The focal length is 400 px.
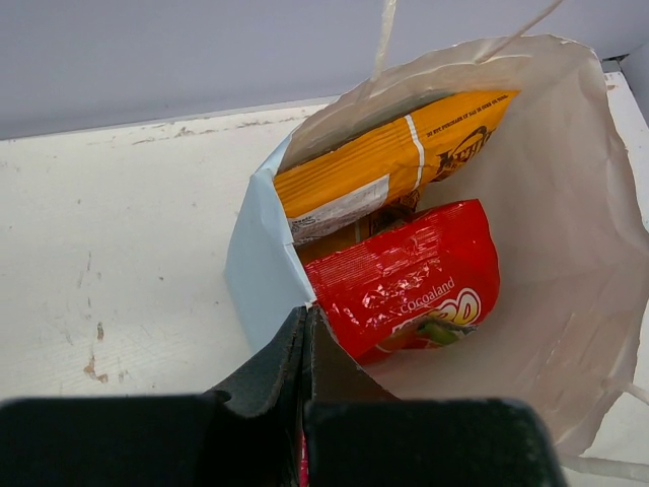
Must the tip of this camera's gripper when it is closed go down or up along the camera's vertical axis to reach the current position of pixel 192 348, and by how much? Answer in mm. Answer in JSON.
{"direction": "down", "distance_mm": 70}

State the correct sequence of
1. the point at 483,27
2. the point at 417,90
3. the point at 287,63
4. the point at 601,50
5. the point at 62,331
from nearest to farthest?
1. the point at 417,90
2. the point at 62,331
3. the point at 287,63
4. the point at 483,27
5. the point at 601,50

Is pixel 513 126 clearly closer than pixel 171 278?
Yes

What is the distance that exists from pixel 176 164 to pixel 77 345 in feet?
0.64

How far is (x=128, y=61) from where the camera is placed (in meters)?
0.35

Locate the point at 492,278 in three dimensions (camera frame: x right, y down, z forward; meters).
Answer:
(0.099, 0.020, 0.243)

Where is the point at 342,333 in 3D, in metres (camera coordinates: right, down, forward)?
(0.006, 0.046, 0.213)

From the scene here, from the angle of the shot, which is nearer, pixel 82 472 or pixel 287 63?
pixel 82 472

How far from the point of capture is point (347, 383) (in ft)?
0.26

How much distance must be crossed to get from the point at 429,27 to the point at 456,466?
485 mm

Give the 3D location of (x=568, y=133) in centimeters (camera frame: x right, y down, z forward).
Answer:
(14.0, -6.7, 23.1)

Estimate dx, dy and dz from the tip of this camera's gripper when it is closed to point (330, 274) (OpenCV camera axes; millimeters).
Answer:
(8, -9, 75)

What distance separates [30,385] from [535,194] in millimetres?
422

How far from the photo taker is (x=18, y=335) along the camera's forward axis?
33.5 centimetres

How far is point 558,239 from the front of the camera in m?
0.25

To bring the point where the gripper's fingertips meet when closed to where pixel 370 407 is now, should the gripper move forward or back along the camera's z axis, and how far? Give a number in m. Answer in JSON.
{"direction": "back", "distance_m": 0.115}

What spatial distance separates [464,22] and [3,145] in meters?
0.49

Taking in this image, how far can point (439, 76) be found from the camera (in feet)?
0.65

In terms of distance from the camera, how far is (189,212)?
39.8cm

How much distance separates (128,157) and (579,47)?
388 millimetres

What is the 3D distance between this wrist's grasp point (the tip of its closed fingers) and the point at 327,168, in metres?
0.07

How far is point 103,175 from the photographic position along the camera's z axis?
1.272 ft

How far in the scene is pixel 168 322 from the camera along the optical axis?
0.37 m

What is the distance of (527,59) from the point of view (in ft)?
0.70

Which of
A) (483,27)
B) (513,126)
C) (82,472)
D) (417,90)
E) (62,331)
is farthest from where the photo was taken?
(483,27)

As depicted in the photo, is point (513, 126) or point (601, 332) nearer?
point (601, 332)

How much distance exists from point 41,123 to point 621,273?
492 millimetres
